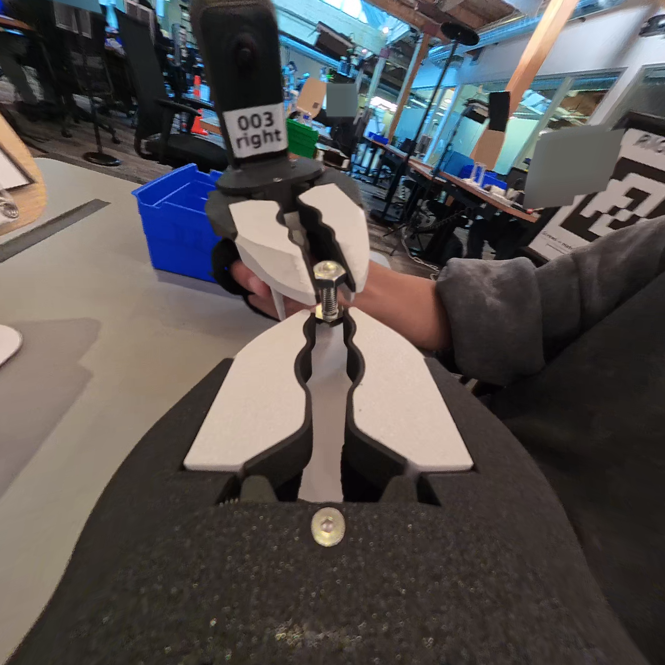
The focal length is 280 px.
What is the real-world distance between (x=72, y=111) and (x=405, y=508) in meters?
4.292

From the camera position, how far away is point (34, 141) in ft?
7.498

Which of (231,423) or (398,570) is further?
(231,423)

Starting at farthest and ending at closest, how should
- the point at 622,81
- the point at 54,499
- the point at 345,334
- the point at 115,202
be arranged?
the point at 622,81 → the point at 115,202 → the point at 54,499 → the point at 345,334

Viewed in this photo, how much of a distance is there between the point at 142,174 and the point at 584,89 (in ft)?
18.765

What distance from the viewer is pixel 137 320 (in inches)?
12.54

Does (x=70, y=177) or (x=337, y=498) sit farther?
(x=70, y=177)

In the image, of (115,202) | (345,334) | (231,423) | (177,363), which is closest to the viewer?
(231,423)

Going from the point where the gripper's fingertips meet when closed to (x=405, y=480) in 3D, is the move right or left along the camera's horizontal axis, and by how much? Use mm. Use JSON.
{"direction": "right", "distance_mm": 16}

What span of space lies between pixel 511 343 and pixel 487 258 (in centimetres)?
312.7

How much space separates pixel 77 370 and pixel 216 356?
11.9 cm

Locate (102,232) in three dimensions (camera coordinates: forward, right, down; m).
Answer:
(0.424, -0.349, -0.151)

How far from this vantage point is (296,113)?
7.804 ft

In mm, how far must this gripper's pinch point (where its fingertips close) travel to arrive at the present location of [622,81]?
5438

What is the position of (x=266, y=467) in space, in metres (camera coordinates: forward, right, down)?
(0.065, -0.015, 0.031)

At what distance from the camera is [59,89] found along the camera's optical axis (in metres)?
2.570

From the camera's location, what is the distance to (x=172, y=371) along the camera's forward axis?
0.282 m

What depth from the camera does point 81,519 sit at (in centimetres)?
18.0

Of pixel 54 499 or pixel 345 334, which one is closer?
pixel 345 334

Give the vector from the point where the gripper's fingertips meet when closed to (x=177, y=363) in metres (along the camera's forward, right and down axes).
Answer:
(0.148, -0.161, 0.042)

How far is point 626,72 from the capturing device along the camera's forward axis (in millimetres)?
3223

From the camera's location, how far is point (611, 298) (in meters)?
0.316

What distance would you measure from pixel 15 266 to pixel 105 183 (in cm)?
33.1

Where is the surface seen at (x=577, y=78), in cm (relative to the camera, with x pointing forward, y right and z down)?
(379.9, 333.2, -345.4)

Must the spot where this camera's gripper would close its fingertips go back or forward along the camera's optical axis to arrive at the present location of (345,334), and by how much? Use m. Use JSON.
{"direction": "back", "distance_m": 0.024}

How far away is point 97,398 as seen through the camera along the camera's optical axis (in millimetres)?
240

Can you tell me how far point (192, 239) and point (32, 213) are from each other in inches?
6.19
